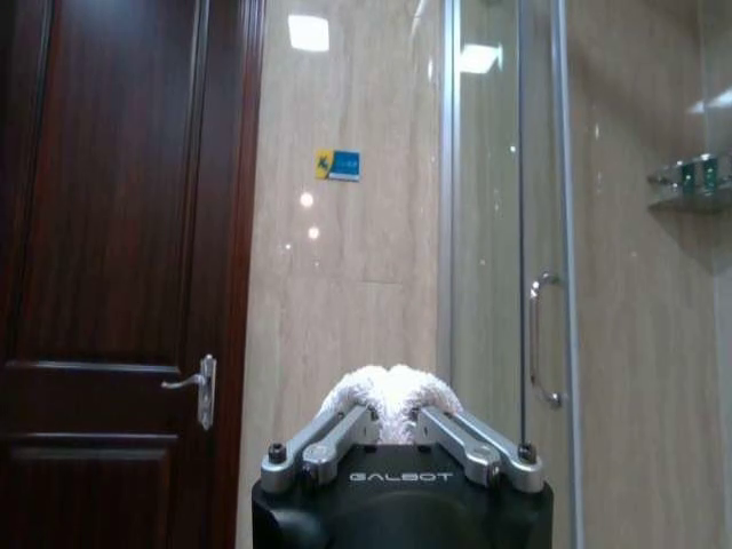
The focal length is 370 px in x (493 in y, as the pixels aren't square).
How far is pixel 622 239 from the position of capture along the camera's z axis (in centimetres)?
112.0

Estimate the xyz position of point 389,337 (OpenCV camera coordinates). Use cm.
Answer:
(5.7, 11.6, 100.0)

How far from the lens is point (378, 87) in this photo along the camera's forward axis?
1070mm

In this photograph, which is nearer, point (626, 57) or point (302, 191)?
point (302, 191)

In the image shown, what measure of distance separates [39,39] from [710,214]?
6.666 feet

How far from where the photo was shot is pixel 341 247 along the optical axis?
3.321 feet

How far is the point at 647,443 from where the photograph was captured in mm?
1067

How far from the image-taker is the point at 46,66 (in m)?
1.068

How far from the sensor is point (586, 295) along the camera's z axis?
1063mm

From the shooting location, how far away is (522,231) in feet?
2.183

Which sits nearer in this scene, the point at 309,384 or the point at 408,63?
the point at 309,384

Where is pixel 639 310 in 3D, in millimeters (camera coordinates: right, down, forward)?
(813, 68, 1104)

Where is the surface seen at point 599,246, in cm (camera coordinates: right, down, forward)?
(69.5, -7.6, 111.0)

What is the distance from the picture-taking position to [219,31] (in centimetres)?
113.4

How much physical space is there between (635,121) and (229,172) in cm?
125.7

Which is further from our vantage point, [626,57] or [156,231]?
[626,57]

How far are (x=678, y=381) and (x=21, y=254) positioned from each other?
188.8 centimetres

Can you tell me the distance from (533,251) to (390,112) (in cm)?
58.1

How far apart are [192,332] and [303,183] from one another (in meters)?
0.441

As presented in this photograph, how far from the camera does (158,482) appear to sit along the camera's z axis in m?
0.995

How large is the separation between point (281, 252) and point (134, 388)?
49.3 centimetres
